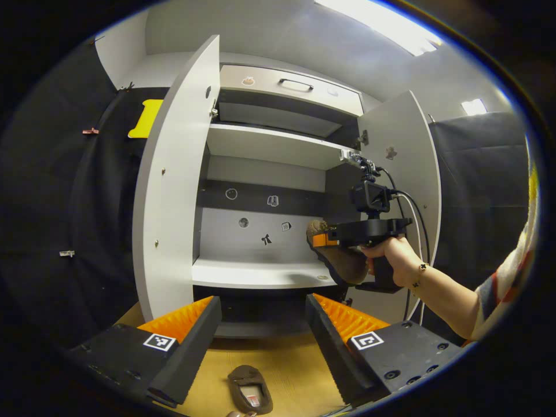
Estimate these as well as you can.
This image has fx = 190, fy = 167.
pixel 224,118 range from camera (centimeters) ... 68.9
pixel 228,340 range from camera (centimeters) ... 48.0
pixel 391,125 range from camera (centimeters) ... 39.8
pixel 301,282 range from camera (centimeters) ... 49.7
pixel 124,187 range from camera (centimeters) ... 70.2
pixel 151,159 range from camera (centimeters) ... 16.0
